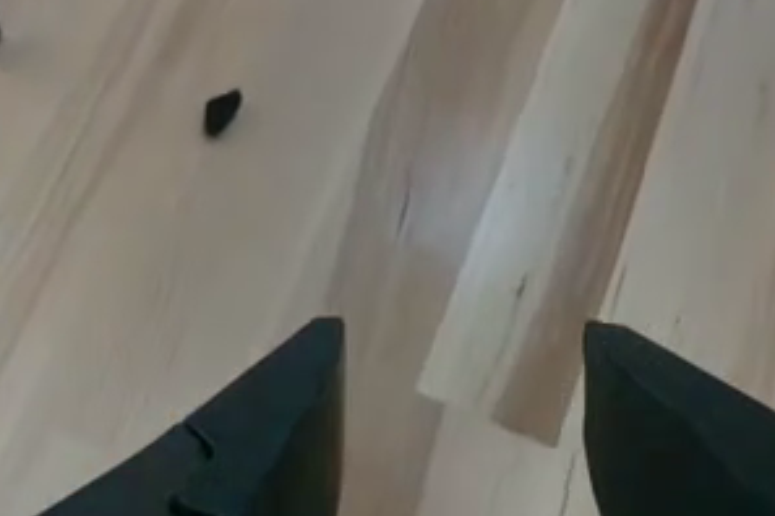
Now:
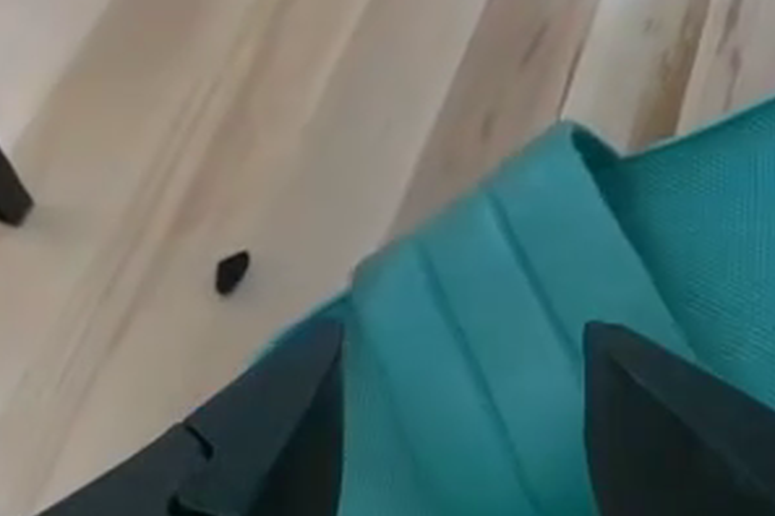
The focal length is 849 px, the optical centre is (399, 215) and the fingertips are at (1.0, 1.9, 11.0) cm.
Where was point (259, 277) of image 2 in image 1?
[251, 120]
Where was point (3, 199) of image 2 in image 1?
out of view
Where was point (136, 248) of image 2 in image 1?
[116, 86]
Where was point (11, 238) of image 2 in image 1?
out of view
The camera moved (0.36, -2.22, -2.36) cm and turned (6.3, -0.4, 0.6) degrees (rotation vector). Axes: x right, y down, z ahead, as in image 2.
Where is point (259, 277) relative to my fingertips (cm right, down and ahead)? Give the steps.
Match in image 1: (251, 120)
Lens distortion: small
With the camera's turn undone = (251, 120) rotated by (-6.3, 0.4, -0.6) degrees = (257, 215)
Parallax in y = 215 - 277 = -62 px
Pixels from centre = 215 - 215 = 0 px
Depth = (focal length * move down - pixels from centre * move ahead) / parallax = (849 * (-2.22) - 0 * (-2.36)) / (-62) = (-1884.78 - 0) / (-62) = -1884.78 / (-62) = 30.4 cm
Right of the camera = (x - centre x) * depth / focal length = (259 - 399) * 30.4 / 849 = -5.0 cm
Down from the camera = (y - centre y) * depth / focal length = (277 - 215) * 30.4 / 849 = 2.2 cm
Offset = (right, down, depth) - fingertips = (-5.0, 2.2, 30.4) - (1.0, 1.9, 11.0) = (-6.0, 0.3, 19.4) cm
Would closing now pinch that exact spot? no
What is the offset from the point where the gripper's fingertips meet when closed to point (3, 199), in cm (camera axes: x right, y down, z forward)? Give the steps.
Match in image 1: out of view, so can't triangulate
Estimated depth: about 28.1 cm
Right of the camera = (x - centre x) * depth / focal length = (3 - 399) * 28.1 / 849 = -13.1 cm
Down from the camera = (y - centre y) * depth / focal length = (199 - 215) * 28.1 / 849 = -0.5 cm
Offset = (right, down, depth) - fingertips = (-13.1, -0.5, 28.1) - (1.0, 1.9, 11.0) = (-14.1, -2.4, 17.1) cm
Would closing now pinch that exact spot? no
